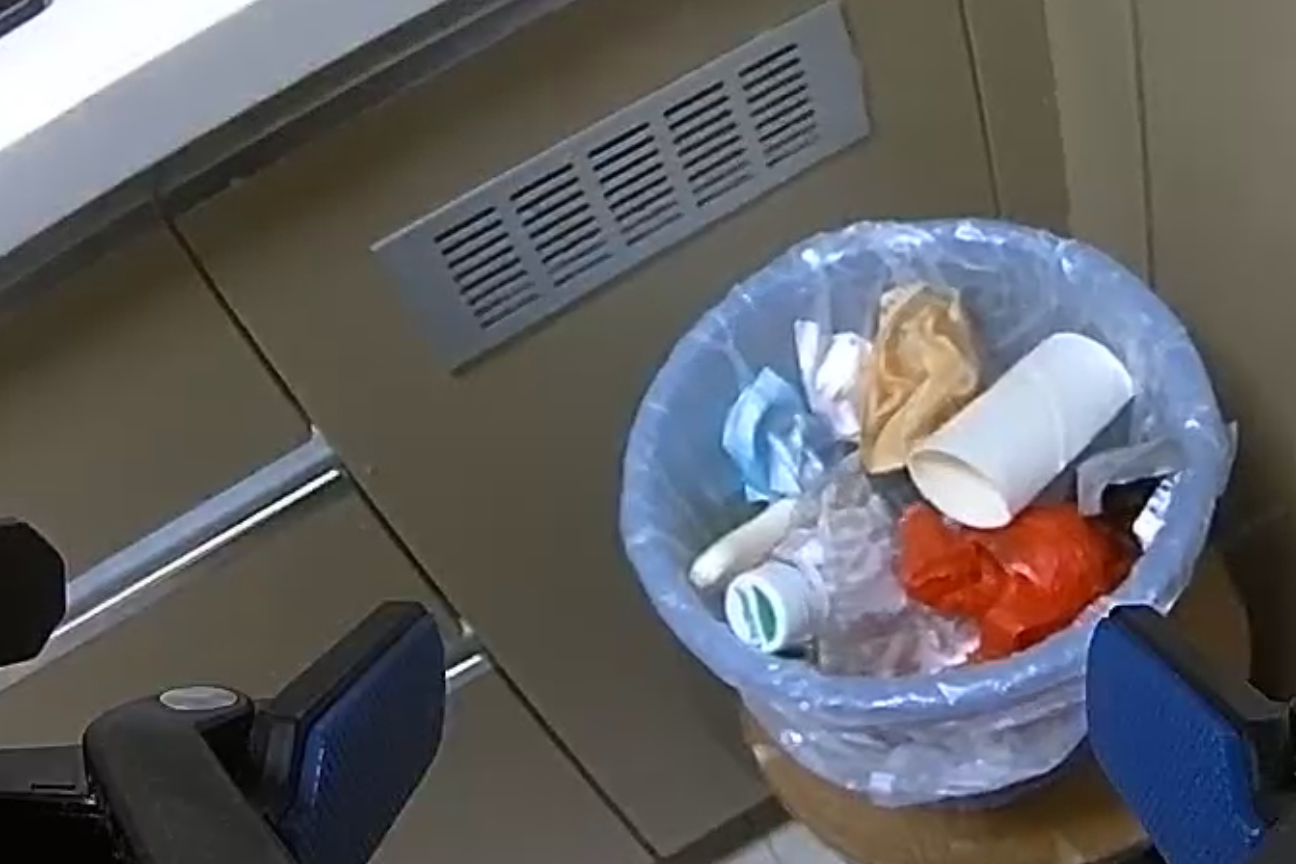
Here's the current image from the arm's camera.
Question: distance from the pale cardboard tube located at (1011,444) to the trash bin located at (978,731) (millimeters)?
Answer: 118 mm

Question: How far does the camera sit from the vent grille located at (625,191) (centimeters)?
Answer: 62.8 cm

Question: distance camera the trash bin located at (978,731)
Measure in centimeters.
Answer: 50.6 cm

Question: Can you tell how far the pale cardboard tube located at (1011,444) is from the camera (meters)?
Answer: 0.568 m

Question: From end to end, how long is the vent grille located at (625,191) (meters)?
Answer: 0.227 m

